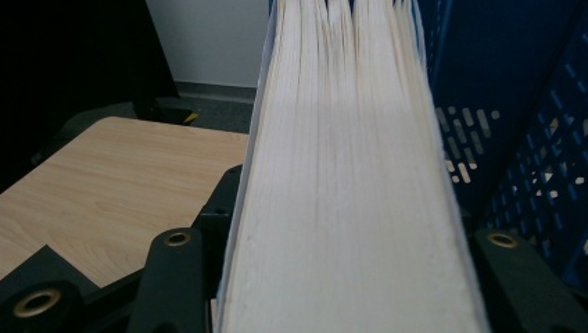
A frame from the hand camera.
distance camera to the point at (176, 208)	0.38 m.
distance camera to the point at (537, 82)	0.22 m.
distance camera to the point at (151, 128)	0.52 m.
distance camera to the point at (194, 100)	1.75 m.
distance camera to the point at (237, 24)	1.43 m.
